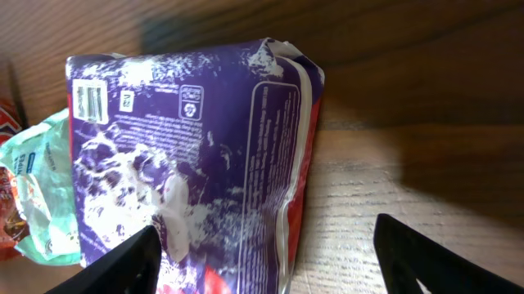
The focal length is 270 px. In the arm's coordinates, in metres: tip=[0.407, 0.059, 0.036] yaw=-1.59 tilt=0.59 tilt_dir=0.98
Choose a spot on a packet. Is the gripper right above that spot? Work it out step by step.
Packet: pixel (193, 121)
Going straight down, the gripper lands at: (260, 242)
Error right in the image ≈ -0.019 m
Error up in the image ≈ 0.044 m
Image right, in the arm's axes = (cos(yaw), sin(yaw)) = (cos(-1.59), sin(-1.59)) = (-0.019, -1.000)
Image up, in the arm's axes = (-sin(yaw), cos(yaw)) = (1.000, -0.019)
Move = error right × image right + error up × image up = -0.019 × (-0.019, -1.000) + 0.044 × (1.000, -0.019) = (0.044, 0.018) m
Goal = tip + move = (0.407, 0.059) + (0.044, 0.018) = (0.451, 0.077) m
Distance to move = √(0.044² + 0.018²) = 0.048 m
Lined up (within 0.02 m)? 0.048 ≥ 0.02, so no
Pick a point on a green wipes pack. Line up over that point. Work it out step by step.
Green wipes pack: pixel (35, 158)
Going straight down, the gripper lands at: (260, 242)
Error right in the image ≈ -0.194 m
Error up in the image ≈ 0.011 m
Image right, in the arm's axes = (cos(yaw), sin(yaw)) = (cos(-1.59), sin(-1.59)) = (-0.019, -1.000)
Image up, in the arm's axes = (-sin(yaw), cos(yaw)) = (1.000, -0.019)
Move = error right × image right + error up × image up = -0.194 × (-0.019, -1.000) + 0.011 × (1.000, -0.019) = (0.015, 0.194) m
Goal = tip + move = (0.407, 0.059) + (0.015, 0.194) = (0.422, 0.253) m
Distance to move = √(0.015² + 0.194²) = 0.195 m
Already lined up (within 0.02 m)? 0.195 ≥ 0.02, so no
